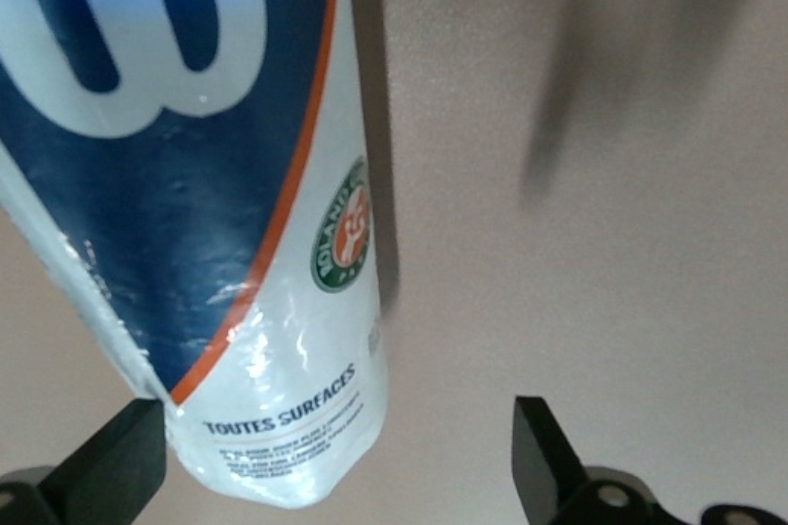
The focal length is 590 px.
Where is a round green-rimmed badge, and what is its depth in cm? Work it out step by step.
Pixel: (339, 248)
Endpoints: (328, 292), (364, 164)
Size in pixels = √((364 − 328)² + (292 − 164)²) = 133 px
Actual size ≈ 2.8 cm
Depth = focal length × actual size ÷ size in pixels = 590 × 2.8 ÷ 133 = 12.4 cm
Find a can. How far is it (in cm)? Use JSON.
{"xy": [120, 20], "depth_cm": 7.7}
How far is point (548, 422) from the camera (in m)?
0.13
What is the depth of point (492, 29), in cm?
14.0
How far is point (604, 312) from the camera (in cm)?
21.5
